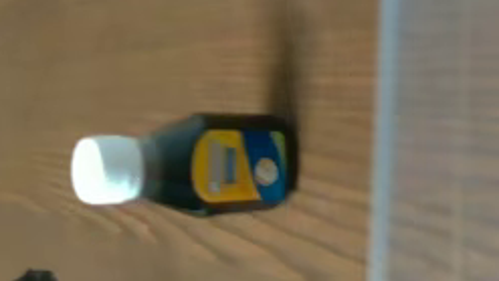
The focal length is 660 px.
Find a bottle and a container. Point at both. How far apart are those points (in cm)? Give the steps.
Bottle: pixel (213, 164), depth ≈ 32.0 cm
Container: pixel (495, 160), depth ≈ 26.7 cm
Offset in the image plane ≈ 12.6 cm
Depth offset = 32.0 − 26.7 = 5.3 cm
Distance = √(offset in the image plane² + depth offset²) = √(12.6² + 5.3²) = 13.7 cm
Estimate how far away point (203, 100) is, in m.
0.431
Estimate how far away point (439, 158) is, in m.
0.218
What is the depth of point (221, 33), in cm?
42.0
